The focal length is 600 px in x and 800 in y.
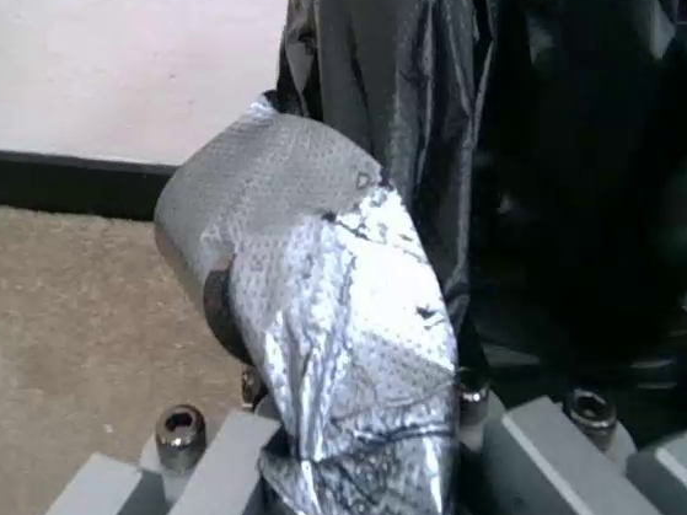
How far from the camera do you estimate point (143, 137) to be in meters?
0.54

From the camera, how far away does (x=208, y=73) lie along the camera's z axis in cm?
50.8

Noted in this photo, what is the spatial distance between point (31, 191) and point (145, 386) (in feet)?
0.64

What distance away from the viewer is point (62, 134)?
1.757 ft

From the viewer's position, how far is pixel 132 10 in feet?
1.55

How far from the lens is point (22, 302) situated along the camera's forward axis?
0.53 metres

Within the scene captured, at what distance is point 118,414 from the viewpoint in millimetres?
490

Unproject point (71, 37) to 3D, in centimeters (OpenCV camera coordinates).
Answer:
(-22.9, -13.9, 48.3)

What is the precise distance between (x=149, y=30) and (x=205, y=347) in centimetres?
21.0

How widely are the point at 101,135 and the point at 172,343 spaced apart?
160 millimetres

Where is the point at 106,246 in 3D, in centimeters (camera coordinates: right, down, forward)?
(-23.0, -0.8, 56.8)

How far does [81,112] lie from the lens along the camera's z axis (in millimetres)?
524

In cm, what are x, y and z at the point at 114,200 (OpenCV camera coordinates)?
(-22.3, -4.1, 56.9)

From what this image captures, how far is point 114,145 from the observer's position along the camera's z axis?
0.55 m

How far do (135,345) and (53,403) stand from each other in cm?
7.4

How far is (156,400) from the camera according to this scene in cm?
50.0
